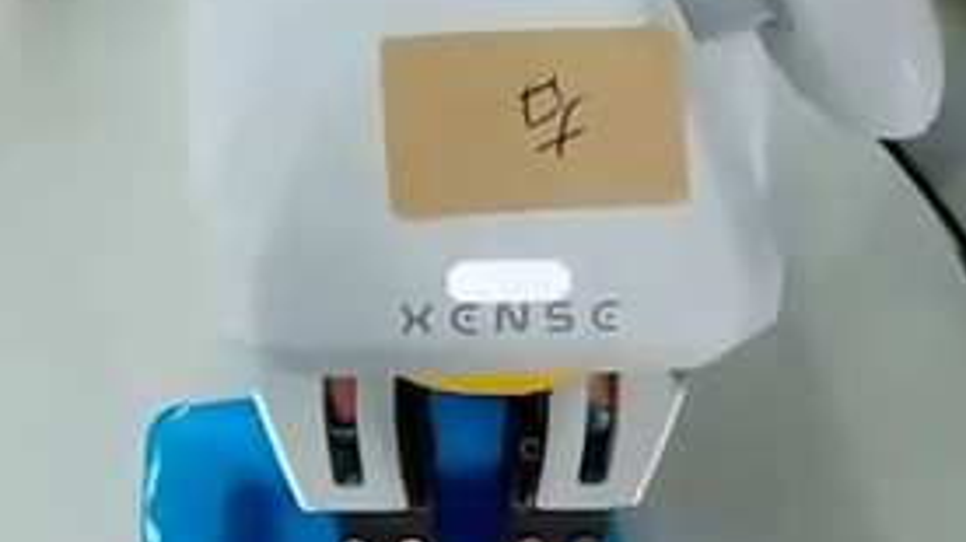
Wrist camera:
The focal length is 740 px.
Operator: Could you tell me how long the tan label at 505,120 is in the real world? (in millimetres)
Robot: 24 mm
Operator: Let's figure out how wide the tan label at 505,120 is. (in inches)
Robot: 0.6 in
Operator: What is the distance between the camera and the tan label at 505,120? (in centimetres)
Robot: 5.7 cm
